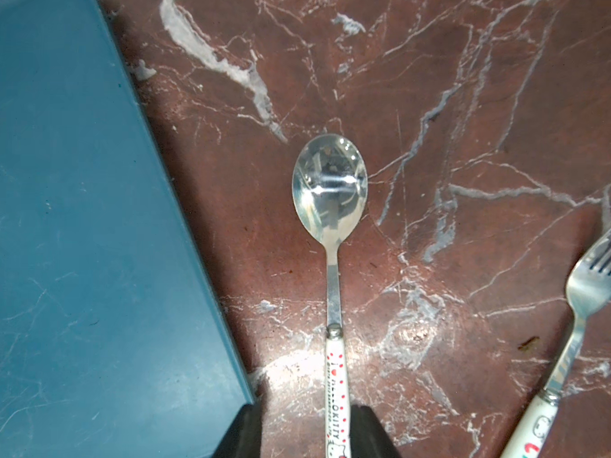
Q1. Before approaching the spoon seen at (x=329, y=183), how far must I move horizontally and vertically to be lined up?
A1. Right: 10 mm and up: 51 mm.

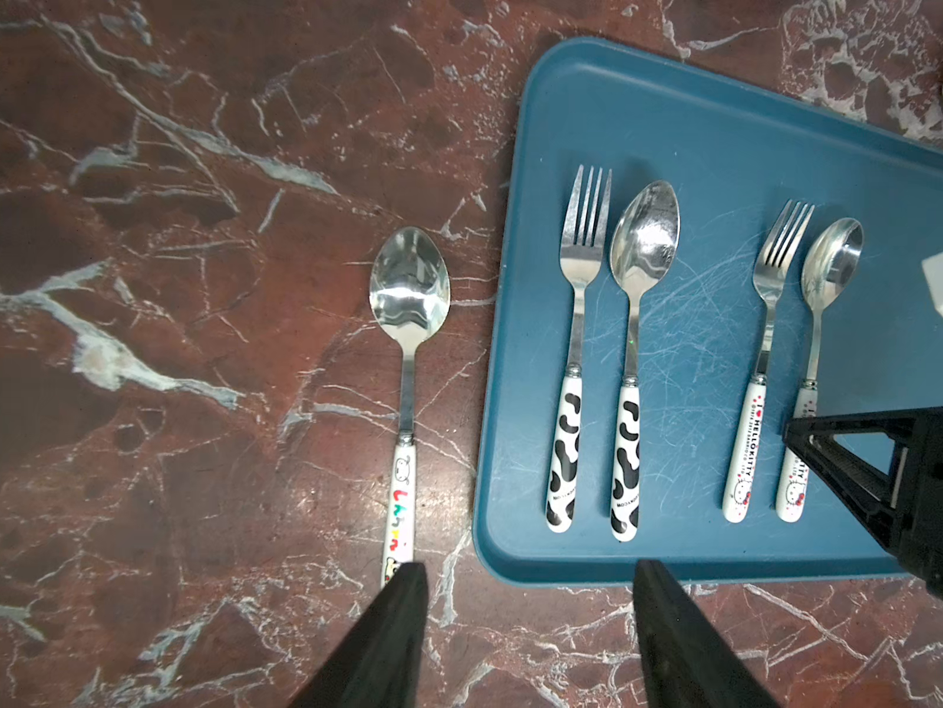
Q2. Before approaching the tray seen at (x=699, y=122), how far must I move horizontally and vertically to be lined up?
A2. Right: 95 mm and up: 95 mm.

